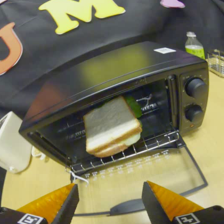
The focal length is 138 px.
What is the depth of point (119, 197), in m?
0.258
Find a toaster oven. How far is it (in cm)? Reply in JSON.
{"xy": [116, 99], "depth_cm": 29.3}
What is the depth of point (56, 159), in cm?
28.9
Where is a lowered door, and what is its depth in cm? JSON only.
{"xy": [150, 174], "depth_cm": 27.0}
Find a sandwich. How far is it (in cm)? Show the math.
Pixel: (112, 127)
Opposite edges: (85, 141), (135, 116)
Span in the image = √((135 − 85)² + (141 − 116)²) = 56 px
Physical span ≈ 10.3 cm
Distance = focal length × physical span / span in the image = 138 × 10.3 / 56 = 25.4 cm
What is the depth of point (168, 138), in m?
0.258
